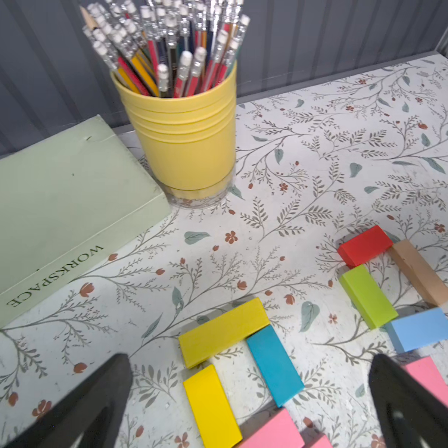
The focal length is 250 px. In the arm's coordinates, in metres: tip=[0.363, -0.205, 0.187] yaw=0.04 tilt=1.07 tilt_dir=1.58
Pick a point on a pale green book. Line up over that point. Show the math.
Pale green book: pixel (18, 217)
Where the gripper would land: (240, 389)
Gap right in the image: about -0.249 m
Gap up in the image: about 0.151 m
Image right, in the arm's axes = (cos(yaw), sin(yaw)) = (cos(0.04), sin(0.04)) = (0.999, 0.040)
Image up, in the arm's axes = (-sin(yaw), cos(yaw)) = (-0.040, 0.999)
Move = gap right * image right + gap up * image up = -0.249 * (0.999, 0.040) + 0.151 * (-0.040, 0.999) = (-0.255, 0.141) m
Goal = tip + move = (0.363, -0.205) + (-0.255, 0.141) = (0.108, -0.064) m
Length of the move = sqrt((-0.255)^2 + 0.141^2) = 0.291 m
Lined up before the move (within 0.02 m)? 0.291 >= 0.02, so no
